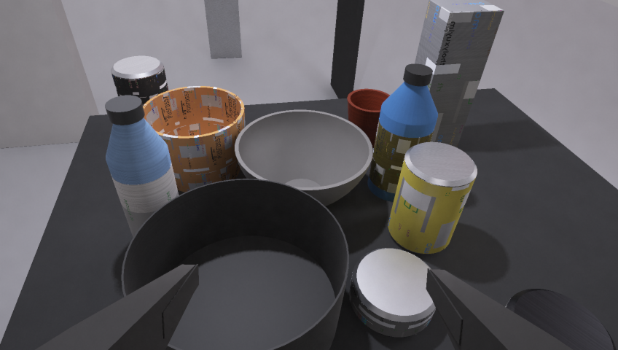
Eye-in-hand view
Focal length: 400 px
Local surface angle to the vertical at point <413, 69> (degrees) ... 89
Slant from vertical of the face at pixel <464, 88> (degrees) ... 0
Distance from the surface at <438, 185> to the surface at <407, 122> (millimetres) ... 92
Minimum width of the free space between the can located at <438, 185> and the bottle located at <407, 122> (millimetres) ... 17
